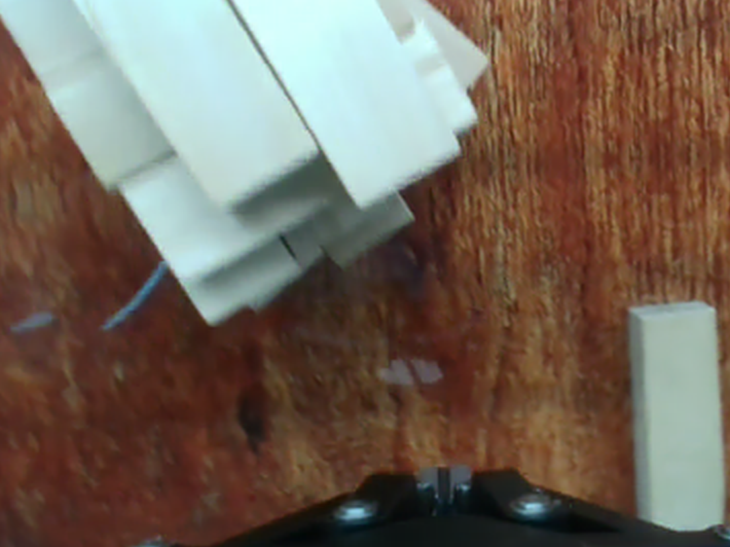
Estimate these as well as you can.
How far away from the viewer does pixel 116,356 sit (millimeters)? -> approx. 299 mm
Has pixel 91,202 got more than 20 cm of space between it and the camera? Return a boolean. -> true
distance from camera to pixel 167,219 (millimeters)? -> approx. 206 mm
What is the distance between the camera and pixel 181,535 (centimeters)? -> approx. 30.8 cm
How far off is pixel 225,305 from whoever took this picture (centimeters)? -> approx. 22.2 cm
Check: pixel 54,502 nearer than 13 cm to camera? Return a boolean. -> false
